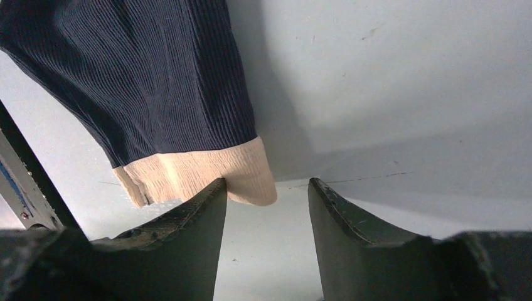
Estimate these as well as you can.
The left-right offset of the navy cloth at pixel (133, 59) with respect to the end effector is 7.7 centimeters to the left.
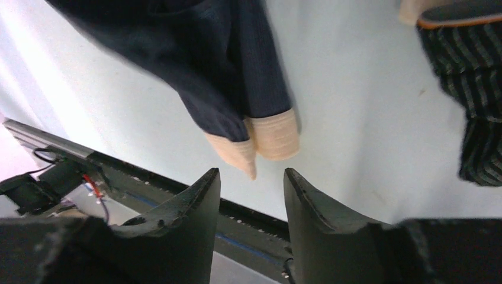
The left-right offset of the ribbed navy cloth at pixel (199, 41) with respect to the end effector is 3.3 centimeters to the left.
